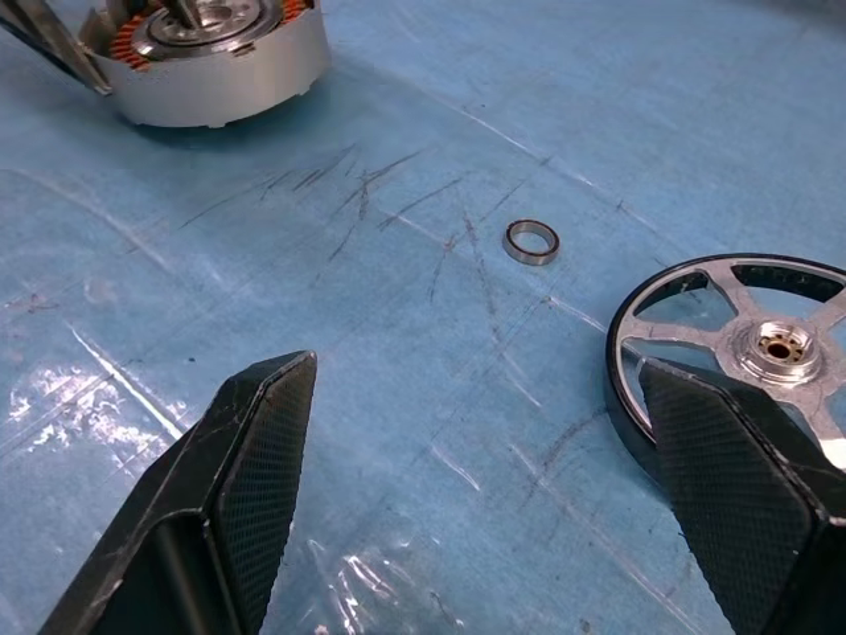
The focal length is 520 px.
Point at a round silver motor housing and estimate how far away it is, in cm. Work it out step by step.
Pixel: (218, 89)
Edge pixels: (112, 100), (328, 51)
Apparent span = √((328 - 112)² + (100 - 51)²) = 221 px
Real span ≈ 8.6 cm
Depth = focal length · real span / apparent span = 520 · 8.6 / 221 = 20.2 cm
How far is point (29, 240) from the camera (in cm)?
17.0
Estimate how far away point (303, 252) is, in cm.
17.6
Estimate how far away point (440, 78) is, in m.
0.252
